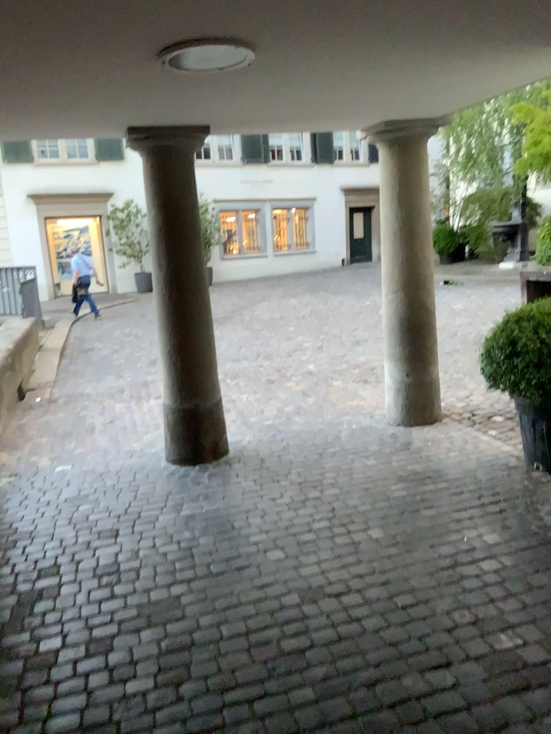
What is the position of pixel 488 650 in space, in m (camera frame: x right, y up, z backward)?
(0.74, -1.01, -2.12)

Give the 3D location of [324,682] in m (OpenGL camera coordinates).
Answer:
(0.17, -1.07, -2.02)

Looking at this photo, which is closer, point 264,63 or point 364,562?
point 264,63

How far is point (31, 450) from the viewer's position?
485cm

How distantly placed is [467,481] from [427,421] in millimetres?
1105

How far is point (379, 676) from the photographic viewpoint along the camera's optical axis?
2023mm

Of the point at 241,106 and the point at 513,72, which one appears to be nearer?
the point at 513,72

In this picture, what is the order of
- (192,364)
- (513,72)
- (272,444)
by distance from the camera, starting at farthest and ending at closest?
(272,444) → (192,364) → (513,72)

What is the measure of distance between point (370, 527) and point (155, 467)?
176 centimetres

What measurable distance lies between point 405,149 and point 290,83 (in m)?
1.79

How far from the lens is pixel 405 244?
4418 millimetres

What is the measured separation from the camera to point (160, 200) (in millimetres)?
3883

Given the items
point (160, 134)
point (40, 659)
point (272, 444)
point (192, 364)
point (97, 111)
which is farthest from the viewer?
point (272, 444)

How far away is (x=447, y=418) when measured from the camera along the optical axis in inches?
190

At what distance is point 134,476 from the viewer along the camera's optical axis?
4.12 metres

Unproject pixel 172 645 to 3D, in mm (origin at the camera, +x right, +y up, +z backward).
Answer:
(-381, -1070, -2281)

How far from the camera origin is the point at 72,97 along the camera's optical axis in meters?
2.70

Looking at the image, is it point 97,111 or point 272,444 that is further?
point 272,444

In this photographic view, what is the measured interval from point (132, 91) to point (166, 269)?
1.44m

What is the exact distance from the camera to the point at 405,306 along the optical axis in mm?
4492

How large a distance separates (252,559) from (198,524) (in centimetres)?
51

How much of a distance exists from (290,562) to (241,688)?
0.84 meters

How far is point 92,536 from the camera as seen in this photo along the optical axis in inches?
129
